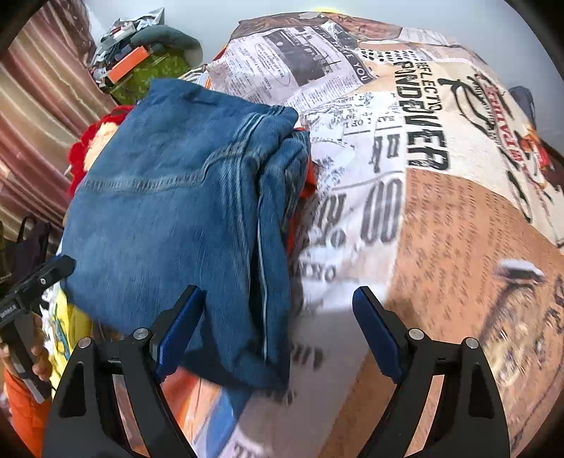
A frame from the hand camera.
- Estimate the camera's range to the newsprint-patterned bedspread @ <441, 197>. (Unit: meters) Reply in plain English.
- The distance from the camera to the newsprint-patterned bedspread @ <441, 197> is 0.134 m.
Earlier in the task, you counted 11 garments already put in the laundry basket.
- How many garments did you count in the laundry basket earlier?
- I counted 11 garments in the laundry basket.
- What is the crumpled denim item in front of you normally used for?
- Wearing as clothing
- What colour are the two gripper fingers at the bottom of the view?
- Black
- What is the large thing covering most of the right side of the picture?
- A printed bedspread or fabric cover
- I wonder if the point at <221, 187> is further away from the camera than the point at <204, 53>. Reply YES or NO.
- NO.
